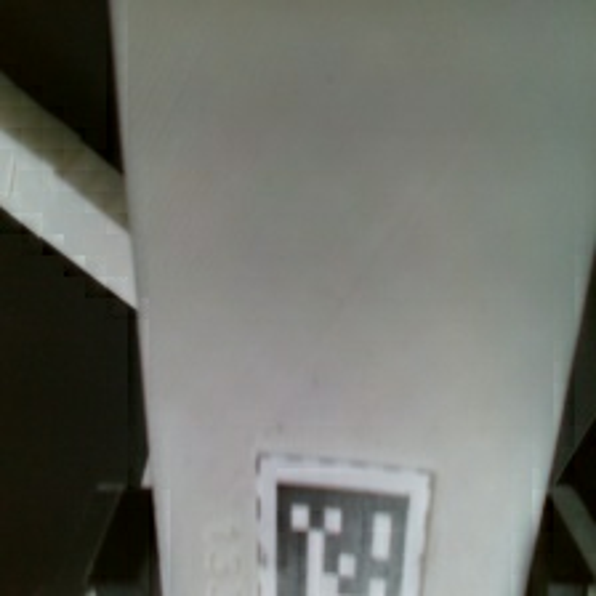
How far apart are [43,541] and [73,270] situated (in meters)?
0.12

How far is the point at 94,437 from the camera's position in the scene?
25.8cm

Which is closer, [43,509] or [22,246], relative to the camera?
[22,246]

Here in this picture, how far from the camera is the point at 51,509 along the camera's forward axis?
270mm

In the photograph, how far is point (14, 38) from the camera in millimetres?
198

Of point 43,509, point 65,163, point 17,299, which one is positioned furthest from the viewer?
point 43,509

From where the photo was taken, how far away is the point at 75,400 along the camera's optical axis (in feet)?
0.82

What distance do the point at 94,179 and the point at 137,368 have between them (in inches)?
2.84

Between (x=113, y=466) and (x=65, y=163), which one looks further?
(x=113, y=466)

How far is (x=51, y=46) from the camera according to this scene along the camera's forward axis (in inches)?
7.85

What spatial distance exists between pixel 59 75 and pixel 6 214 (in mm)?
53

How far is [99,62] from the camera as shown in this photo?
0.665ft

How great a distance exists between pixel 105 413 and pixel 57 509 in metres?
0.06

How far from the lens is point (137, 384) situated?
0.819 ft

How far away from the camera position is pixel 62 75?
20.3 cm

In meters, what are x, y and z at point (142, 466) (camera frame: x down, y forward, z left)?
(0.061, 0.265, 0.101)

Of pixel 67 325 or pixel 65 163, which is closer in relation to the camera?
pixel 65 163

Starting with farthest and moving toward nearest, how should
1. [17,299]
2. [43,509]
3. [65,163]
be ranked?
1. [43,509]
2. [17,299]
3. [65,163]

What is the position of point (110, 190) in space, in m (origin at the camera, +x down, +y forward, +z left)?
(-0.028, 0.202, 0.092)

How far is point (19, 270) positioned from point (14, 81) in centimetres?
5.8

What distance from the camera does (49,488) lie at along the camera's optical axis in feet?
0.87

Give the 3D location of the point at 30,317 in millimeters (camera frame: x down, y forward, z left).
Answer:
(8, 234, 151)

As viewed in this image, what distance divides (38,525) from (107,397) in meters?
0.08
